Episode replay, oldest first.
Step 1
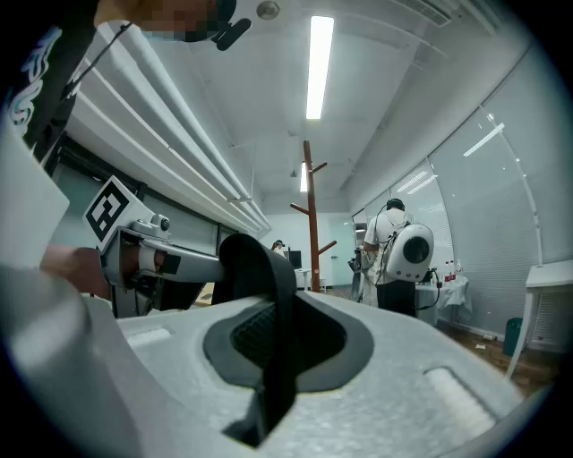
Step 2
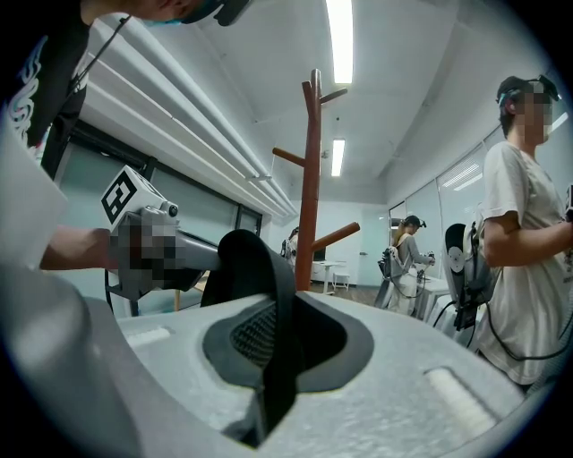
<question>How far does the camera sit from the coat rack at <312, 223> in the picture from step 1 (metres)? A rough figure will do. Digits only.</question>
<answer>0.6</answer>
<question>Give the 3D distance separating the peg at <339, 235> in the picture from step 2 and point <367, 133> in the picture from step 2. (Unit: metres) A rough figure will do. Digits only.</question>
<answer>3.3</answer>
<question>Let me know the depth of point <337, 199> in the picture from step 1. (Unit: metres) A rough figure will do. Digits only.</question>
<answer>4.8</answer>
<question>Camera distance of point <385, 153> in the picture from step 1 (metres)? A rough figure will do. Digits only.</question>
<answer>2.4</answer>
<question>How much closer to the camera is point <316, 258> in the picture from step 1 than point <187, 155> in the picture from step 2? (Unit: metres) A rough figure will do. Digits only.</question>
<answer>0.6</answer>
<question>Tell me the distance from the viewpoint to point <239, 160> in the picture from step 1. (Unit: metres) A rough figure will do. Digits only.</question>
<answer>2.8</answer>
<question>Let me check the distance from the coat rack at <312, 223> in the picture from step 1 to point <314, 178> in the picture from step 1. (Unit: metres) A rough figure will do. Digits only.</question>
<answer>3.9</answer>
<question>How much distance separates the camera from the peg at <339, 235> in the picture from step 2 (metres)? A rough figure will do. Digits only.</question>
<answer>0.2</answer>
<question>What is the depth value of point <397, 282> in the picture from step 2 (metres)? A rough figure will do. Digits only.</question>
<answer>1.3</answer>
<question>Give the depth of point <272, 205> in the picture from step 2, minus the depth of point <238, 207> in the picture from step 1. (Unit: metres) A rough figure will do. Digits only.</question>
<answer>0.9</answer>
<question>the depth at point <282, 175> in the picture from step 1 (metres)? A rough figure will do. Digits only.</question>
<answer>3.8</answer>
